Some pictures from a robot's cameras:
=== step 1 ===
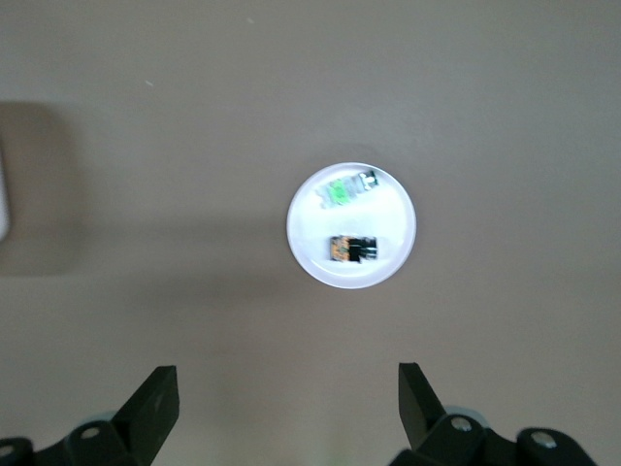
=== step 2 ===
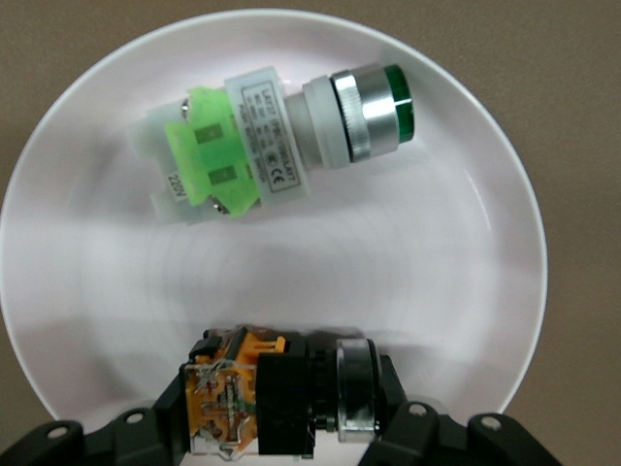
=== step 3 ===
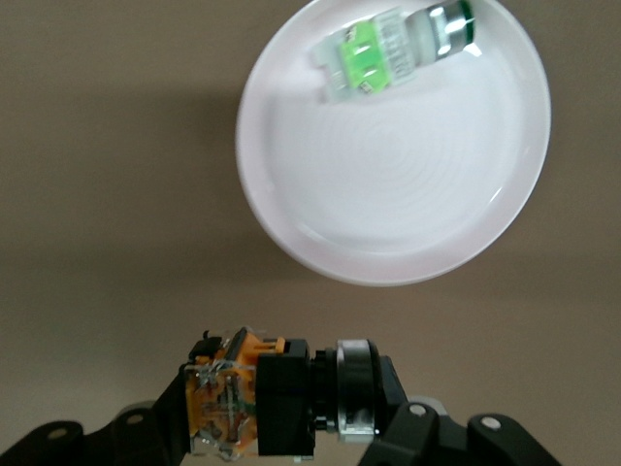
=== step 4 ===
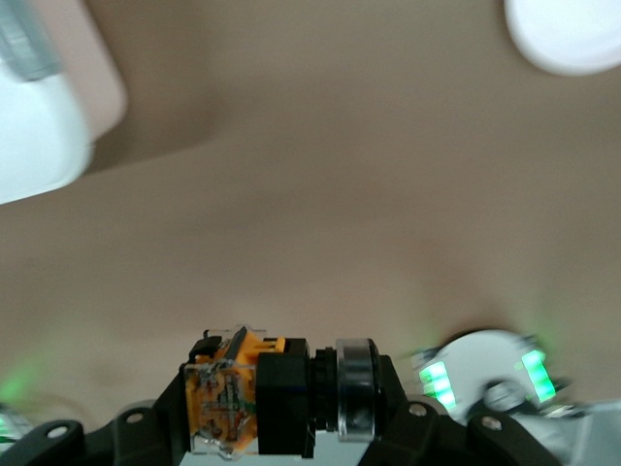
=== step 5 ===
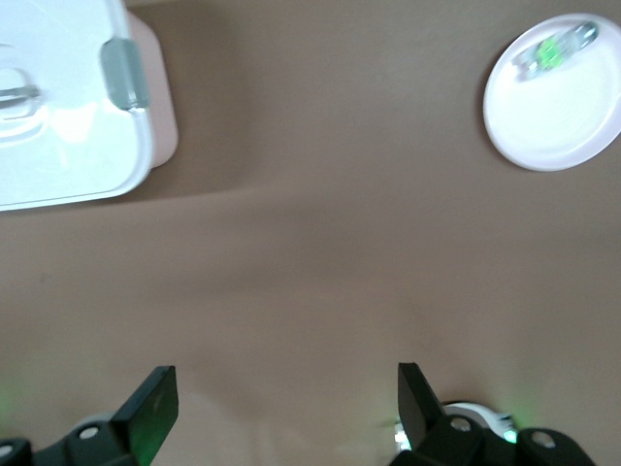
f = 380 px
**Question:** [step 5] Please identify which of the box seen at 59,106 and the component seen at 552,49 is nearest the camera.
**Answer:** It looks like the box is nearer.

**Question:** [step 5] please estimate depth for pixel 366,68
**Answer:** Maybe 500 millimetres.

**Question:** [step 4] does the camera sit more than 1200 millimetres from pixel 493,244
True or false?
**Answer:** False.

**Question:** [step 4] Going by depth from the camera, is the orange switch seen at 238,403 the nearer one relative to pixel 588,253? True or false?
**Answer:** True.

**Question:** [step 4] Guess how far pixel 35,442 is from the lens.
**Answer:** Its depth is about 98 millimetres.

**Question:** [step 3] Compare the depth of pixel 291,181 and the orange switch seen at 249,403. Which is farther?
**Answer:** Pixel 291,181 is the farther one.

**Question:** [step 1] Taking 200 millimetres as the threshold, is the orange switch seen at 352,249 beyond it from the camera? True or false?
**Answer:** True.

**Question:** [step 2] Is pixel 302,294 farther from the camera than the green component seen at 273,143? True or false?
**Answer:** True.

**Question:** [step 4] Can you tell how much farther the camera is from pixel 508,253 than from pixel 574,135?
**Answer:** 90 millimetres behind.

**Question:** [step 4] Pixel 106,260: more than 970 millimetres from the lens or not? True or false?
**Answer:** False.

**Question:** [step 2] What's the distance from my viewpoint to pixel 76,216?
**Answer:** That's 133 millimetres.

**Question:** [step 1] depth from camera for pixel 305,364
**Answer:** The depth is 600 millimetres.

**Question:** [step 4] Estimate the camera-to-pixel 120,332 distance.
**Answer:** The camera is 657 millimetres from pixel 120,332.

